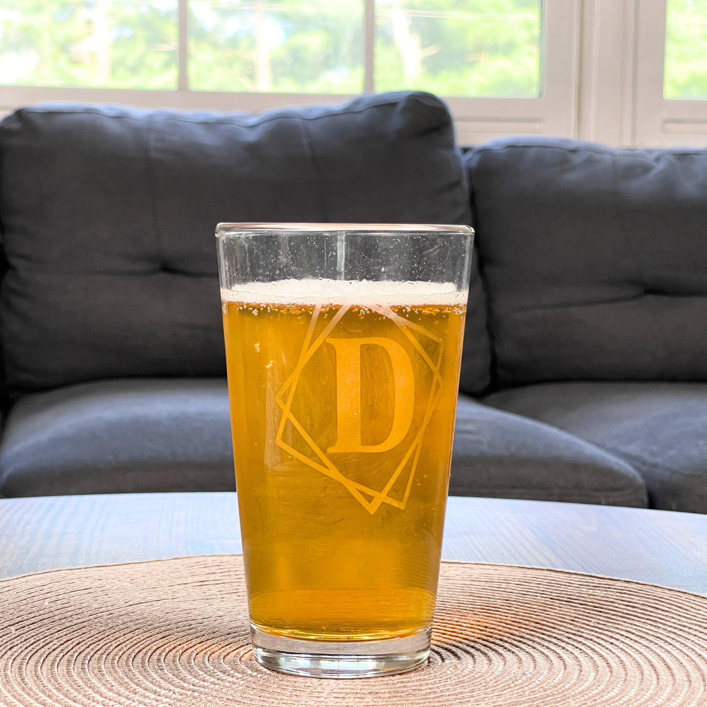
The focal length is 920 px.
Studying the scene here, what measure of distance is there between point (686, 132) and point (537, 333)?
1153mm

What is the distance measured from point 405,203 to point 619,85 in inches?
45.8

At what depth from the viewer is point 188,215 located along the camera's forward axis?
1.72 metres

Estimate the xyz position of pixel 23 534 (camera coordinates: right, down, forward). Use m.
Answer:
(-0.22, 0.12, 0.62)

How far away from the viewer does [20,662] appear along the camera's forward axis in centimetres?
38

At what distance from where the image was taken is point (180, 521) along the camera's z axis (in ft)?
2.18

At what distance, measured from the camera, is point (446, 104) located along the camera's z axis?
1.90 meters

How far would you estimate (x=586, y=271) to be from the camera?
1.89 metres

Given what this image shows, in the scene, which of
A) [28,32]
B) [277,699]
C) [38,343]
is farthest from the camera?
[28,32]

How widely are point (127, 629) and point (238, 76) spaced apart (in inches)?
89.5

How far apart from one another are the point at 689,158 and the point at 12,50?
1.71 meters

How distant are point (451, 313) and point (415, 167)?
1459 millimetres

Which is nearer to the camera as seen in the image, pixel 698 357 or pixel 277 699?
pixel 277 699

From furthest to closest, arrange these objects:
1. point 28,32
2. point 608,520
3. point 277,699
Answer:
1. point 28,32
2. point 608,520
3. point 277,699

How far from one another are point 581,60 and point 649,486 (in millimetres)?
1702

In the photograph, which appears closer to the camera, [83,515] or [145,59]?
[83,515]

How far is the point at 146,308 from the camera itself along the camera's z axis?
1.68 meters

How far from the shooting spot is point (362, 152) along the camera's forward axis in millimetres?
1804

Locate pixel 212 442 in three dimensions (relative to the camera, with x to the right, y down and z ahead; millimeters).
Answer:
(-189, 119, 1232)

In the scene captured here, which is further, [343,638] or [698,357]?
[698,357]

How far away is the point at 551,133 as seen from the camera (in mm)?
2615

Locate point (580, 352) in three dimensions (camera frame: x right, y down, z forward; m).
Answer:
(0.46, 0.00, 1.87)

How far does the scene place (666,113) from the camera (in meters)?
2.64
